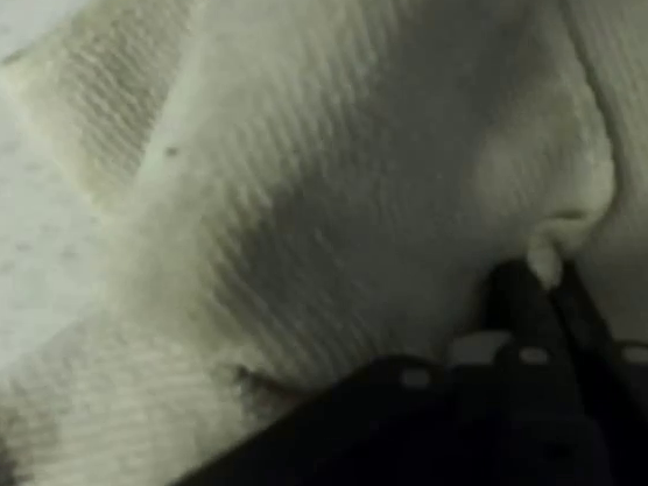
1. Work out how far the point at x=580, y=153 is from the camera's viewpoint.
152 millimetres
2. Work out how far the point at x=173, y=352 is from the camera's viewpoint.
146 millimetres
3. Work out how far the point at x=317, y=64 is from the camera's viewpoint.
128 millimetres
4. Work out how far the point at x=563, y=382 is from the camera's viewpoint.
119 millimetres
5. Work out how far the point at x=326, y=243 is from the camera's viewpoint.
138 millimetres
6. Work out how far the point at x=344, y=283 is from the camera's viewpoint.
141 millimetres
